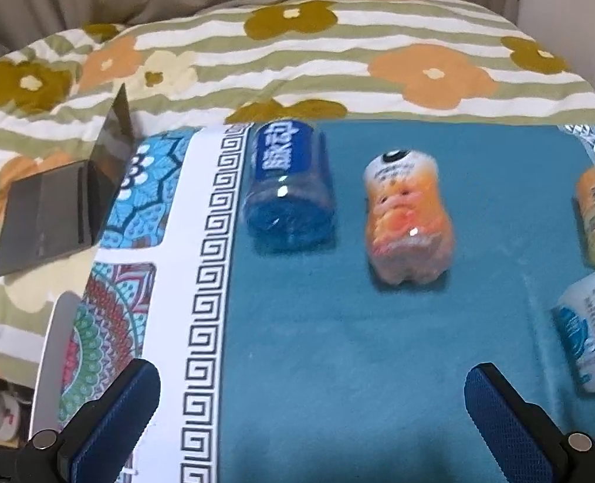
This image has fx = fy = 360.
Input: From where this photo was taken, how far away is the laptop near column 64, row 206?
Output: Approximately 60.2 cm
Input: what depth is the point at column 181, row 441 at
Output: Approximately 20.1 cm
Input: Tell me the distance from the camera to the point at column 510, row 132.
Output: Approximately 33.5 cm
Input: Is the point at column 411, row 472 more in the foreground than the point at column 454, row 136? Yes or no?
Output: Yes
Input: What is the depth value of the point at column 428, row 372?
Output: Approximately 21.2 cm
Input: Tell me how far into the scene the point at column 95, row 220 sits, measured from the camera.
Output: Approximately 58.3 cm
